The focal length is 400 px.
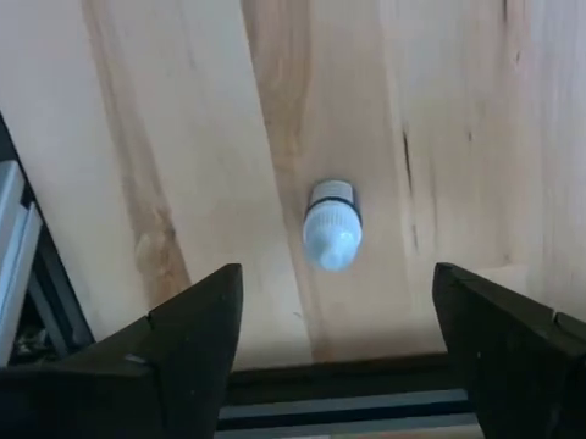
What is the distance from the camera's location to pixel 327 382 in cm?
17.1

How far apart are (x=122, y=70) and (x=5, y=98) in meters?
0.05

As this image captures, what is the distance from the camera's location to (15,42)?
13.9 centimetres

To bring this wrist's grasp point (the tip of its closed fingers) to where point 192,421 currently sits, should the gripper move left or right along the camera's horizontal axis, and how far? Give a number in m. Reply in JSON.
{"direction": "left", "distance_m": 0.033}

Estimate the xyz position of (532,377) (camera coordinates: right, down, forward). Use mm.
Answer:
(44, 29, 70)

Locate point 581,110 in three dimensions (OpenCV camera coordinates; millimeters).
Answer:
(95, -36, 125)

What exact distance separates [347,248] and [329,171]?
0.137 ft

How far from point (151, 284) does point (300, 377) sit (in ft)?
0.25

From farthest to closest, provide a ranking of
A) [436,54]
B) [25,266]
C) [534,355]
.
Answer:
1. [25,266]
2. [436,54]
3. [534,355]

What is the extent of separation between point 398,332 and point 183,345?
0.383ft

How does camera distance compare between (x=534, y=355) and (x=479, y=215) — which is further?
(x=479, y=215)

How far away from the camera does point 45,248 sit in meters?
0.17

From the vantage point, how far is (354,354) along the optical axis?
0.555 ft

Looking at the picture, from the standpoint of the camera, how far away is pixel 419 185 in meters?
0.14

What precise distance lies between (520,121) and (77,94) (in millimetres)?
153

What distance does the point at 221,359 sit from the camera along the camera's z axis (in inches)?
3.41

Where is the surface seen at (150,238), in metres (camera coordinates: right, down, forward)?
(-0.056, 0.008, 0.160)

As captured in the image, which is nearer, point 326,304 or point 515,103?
point 515,103

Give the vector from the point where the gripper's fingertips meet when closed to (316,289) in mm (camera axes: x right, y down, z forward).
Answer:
(-5, 10, 51)

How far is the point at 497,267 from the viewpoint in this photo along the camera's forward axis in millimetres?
148

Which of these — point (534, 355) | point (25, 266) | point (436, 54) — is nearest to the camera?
point (534, 355)

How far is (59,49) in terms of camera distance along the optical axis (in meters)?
0.14

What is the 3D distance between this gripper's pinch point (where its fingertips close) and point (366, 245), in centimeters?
4.5

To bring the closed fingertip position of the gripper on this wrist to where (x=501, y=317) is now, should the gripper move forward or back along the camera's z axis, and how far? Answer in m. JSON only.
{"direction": "back", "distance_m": 0.029}

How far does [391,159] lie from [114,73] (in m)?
0.10

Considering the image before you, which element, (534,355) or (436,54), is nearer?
(534,355)

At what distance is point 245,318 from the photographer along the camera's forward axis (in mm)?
168
